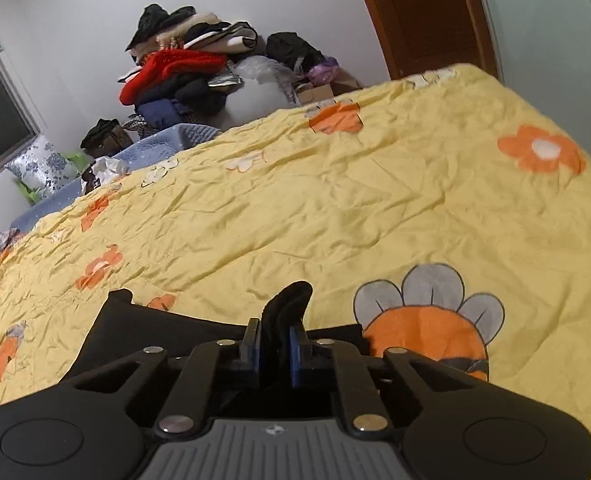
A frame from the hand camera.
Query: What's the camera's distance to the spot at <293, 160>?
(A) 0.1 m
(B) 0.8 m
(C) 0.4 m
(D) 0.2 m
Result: C
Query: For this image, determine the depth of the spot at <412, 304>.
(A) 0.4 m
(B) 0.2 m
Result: B
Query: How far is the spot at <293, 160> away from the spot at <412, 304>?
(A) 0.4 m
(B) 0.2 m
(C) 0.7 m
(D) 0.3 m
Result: D
